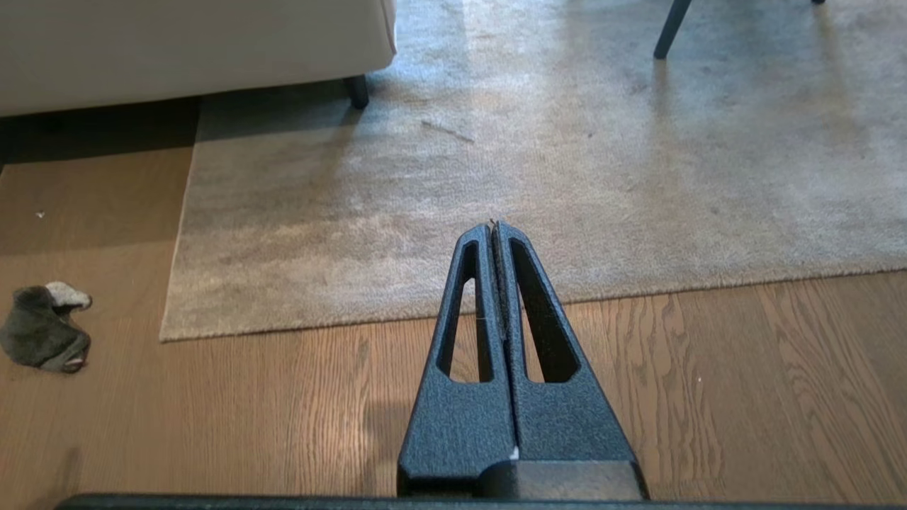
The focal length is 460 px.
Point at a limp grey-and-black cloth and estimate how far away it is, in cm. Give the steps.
Location: (42, 342)
Edge pixels: (37, 366), (57, 282)
Span in pixels = sqrt((57 - 37)**2 + (366 - 282)**2) = 86 px
Actual span ~ 15.0 cm
Depth = focal length * actual span / span in pixels = 460 * 15.0 / 86 = 80.2 cm
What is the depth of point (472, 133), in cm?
87.6
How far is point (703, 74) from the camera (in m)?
0.897
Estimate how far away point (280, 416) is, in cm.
70.0
